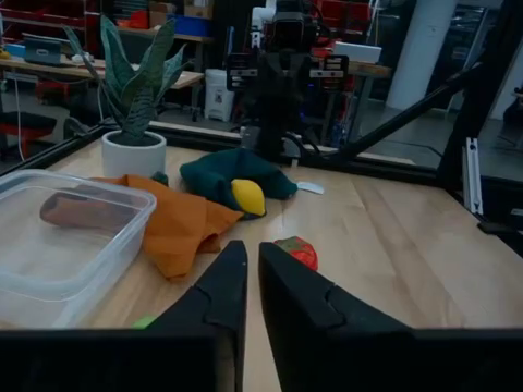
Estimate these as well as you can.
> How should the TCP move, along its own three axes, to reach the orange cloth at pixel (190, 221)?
Left by 4.3 centimetres, down by 9.2 centimetres and forward by 24.3 centimetres.
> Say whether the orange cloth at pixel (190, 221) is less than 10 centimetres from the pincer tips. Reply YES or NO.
NO.
